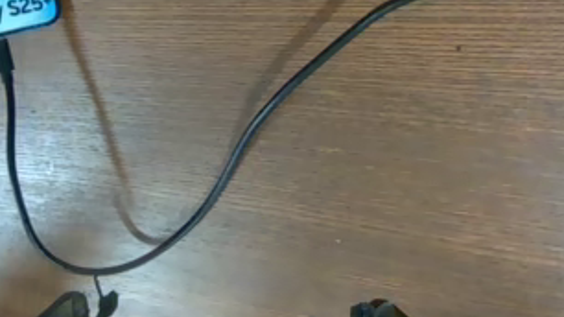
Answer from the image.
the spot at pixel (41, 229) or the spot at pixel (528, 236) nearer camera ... spot at pixel (528, 236)
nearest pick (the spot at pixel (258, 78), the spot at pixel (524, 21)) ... spot at pixel (524, 21)
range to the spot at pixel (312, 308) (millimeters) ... 335
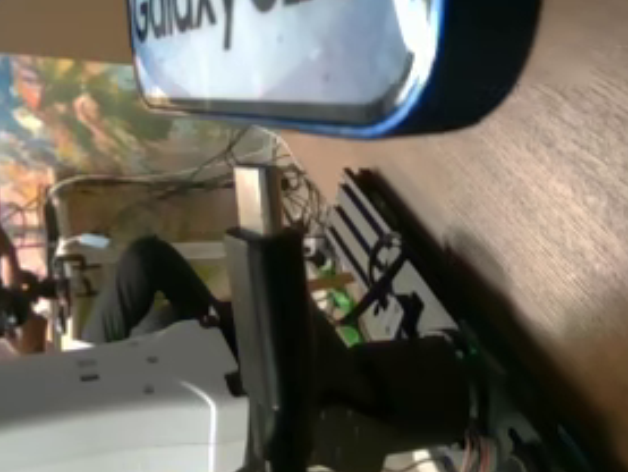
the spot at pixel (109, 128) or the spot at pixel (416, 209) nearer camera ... spot at pixel (416, 209)
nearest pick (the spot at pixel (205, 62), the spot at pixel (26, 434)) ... spot at pixel (205, 62)
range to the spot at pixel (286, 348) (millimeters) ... 89
